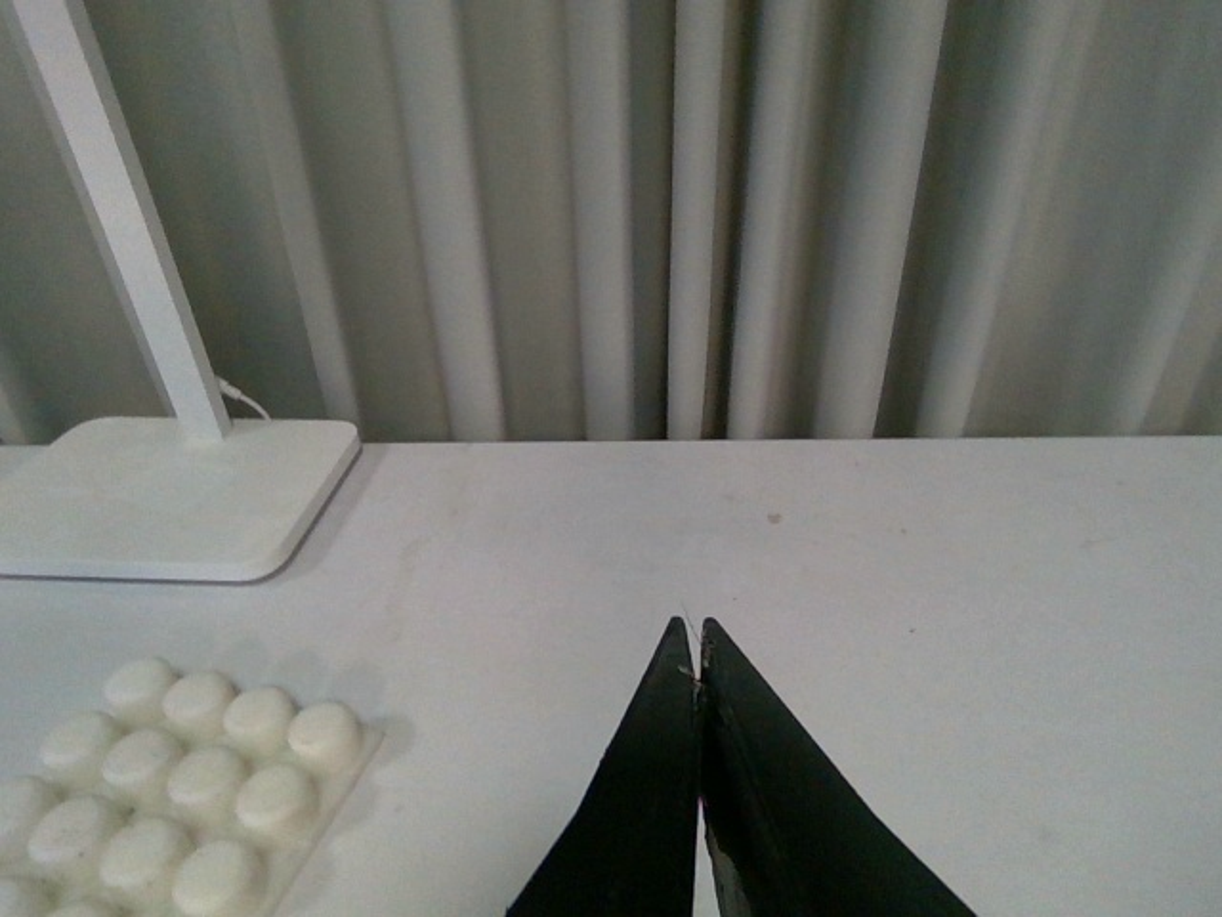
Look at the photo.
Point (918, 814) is 0 centimetres above the table.
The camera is 28 centimetres above the table.
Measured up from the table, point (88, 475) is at 2 centimetres.
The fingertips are 20 centimetres off the table.
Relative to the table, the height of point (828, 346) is 6 centimetres.
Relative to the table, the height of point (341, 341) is 7 centimetres.
